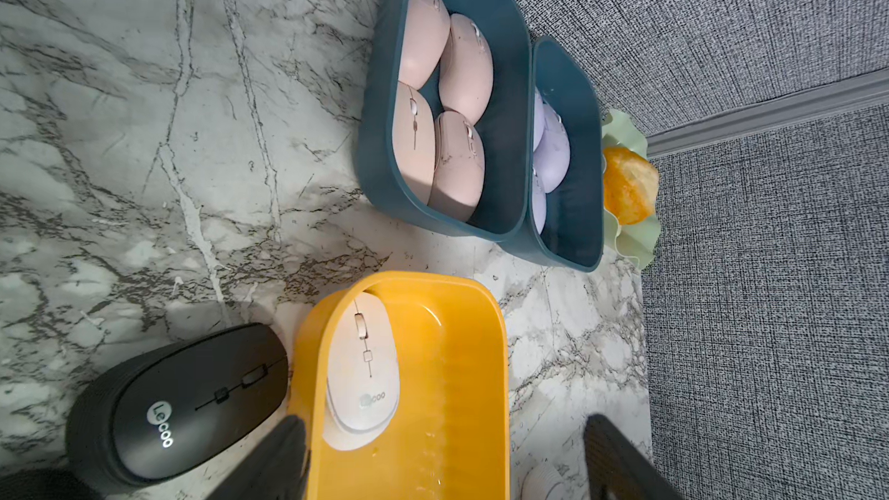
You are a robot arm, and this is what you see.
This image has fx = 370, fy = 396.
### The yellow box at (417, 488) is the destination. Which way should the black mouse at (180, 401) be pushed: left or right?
right

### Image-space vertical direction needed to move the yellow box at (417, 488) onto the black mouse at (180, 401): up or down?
up

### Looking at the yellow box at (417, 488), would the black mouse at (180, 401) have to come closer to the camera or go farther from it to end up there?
farther

